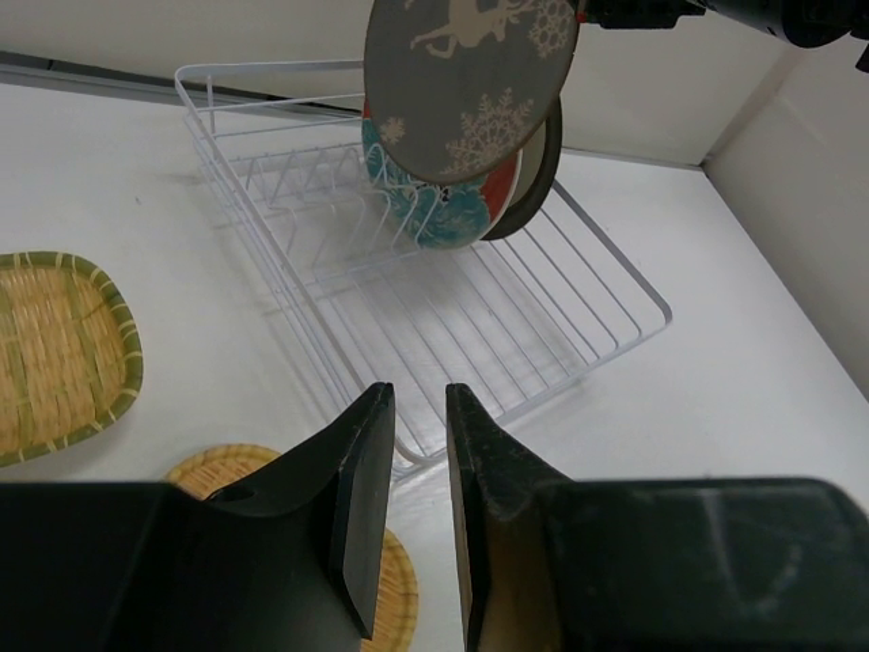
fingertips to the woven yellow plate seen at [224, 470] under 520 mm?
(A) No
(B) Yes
B
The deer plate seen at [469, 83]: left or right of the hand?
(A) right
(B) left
A
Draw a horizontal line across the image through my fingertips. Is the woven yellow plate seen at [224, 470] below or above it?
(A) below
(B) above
A
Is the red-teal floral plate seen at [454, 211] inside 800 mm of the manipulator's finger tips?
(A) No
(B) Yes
B
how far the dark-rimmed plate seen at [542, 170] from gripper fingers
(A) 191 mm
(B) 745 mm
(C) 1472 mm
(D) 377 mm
D
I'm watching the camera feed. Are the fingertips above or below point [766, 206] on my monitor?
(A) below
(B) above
A
